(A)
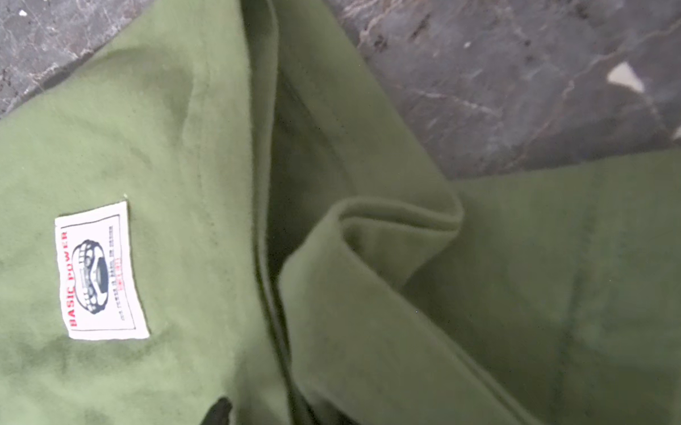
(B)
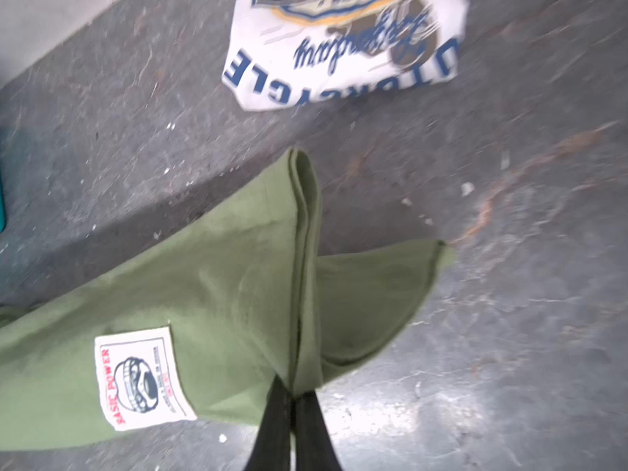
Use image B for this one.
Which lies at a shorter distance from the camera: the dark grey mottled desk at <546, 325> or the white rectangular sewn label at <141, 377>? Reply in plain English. Between the dark grey mottled desk at <546, 325> and the white rectangular sewn label at <141, 377>, the one that comes first in depth is the white rectangular sewn label.
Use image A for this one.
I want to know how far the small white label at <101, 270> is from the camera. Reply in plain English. The range from the camera to the small white label at <101, 270> is 12.7 centimetres.
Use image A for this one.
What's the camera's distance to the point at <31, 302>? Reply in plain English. The camera is separated from the point at <31, 302> by 14.2 centimetres.
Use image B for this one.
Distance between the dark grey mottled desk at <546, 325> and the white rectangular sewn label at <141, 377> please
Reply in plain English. In the real scene, the dark grey mottled desk at <546, 325> and the white rectangular sewn label at <141, 377> are separated by 28.4 centimetres, point to point.
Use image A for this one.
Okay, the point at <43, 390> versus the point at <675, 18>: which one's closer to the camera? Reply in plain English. Between the point at <43, 390> and the point at <675, 18>, the one closer to the camera is the point at <675, 18>.
